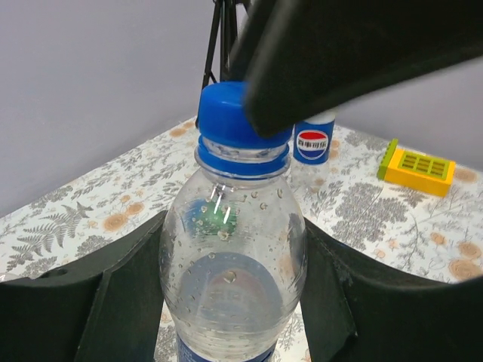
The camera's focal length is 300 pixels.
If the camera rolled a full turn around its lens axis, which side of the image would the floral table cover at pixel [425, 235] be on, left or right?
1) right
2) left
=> 1)
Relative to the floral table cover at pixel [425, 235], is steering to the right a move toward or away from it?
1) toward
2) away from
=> 1)
